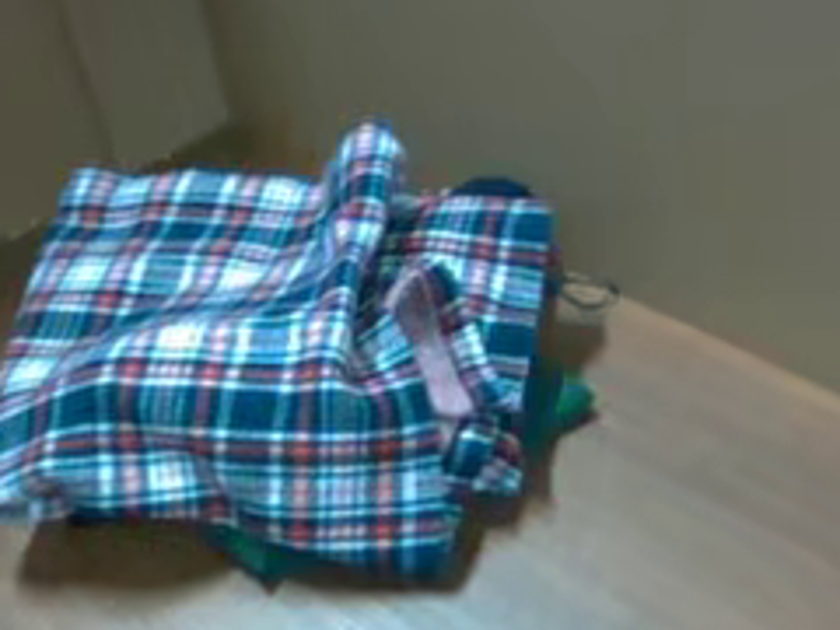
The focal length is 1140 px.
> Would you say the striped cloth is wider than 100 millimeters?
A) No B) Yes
B)
